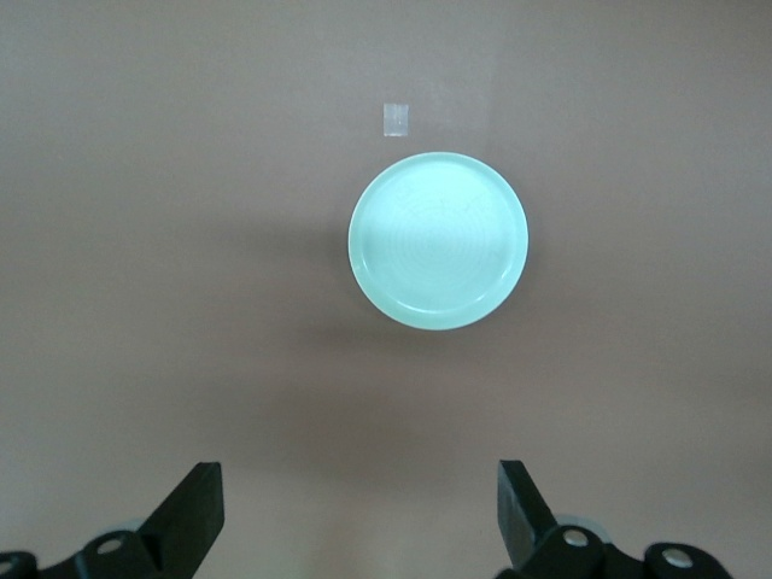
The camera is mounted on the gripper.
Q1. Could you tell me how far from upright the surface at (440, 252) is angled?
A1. 89 degrees.

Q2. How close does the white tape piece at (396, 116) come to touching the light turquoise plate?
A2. 0.8 inches.

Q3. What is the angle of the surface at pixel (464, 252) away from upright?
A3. 90 degrees.

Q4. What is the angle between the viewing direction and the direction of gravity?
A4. 16 degrees.

